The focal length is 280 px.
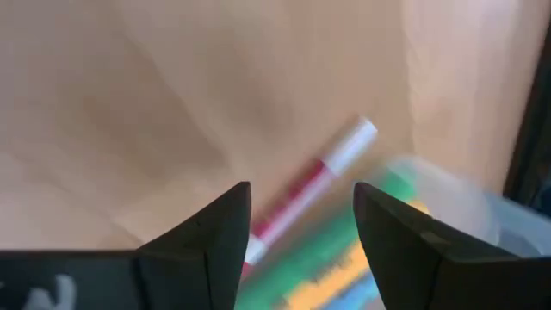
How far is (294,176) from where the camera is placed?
0.465 feet

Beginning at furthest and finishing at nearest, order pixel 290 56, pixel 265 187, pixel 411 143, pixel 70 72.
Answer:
pixel 411 143
pixel 265 187
pixel 290 56
pixel 70 72

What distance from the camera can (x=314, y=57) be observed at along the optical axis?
115 millimetres

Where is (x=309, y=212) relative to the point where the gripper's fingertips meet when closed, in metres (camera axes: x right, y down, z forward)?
(0.010, 0.015, 0.051)

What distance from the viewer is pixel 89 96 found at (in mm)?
86

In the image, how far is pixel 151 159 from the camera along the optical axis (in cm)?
10.4

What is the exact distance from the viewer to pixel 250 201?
0.106 meters

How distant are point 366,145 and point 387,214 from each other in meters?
0.080

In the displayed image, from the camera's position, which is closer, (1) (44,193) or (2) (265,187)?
(1) (44,193)

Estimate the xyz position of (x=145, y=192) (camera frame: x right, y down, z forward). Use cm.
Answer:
(-5.0, 1.5, 10.9)

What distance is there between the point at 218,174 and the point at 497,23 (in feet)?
0.586

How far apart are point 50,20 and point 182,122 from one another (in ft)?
0.150

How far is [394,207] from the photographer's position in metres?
0.082

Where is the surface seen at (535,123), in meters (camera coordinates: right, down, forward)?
(0.207, -0.023, 0.219)

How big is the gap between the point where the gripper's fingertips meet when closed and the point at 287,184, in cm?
3.3

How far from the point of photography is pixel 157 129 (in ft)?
0.328

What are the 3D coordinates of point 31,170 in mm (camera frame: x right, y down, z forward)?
(-77, 5, 88)

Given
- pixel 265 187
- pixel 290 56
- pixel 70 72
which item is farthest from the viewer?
pixel 265 187

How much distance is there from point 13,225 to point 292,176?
108mm

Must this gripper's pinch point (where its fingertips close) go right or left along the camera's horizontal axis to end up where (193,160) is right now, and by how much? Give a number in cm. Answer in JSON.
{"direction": "left", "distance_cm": 4.3}

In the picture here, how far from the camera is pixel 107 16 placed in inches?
3.10

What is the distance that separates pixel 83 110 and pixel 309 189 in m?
0.107

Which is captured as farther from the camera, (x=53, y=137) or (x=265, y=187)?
(x=265, y=187)

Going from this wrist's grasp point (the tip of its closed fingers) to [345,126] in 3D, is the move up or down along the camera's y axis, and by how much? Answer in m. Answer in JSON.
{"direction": "up", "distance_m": 0.032}

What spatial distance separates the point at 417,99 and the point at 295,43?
0.291 feet

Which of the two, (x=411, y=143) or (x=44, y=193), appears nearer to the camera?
(x=44, y=193)

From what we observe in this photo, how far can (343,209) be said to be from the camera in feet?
0.565
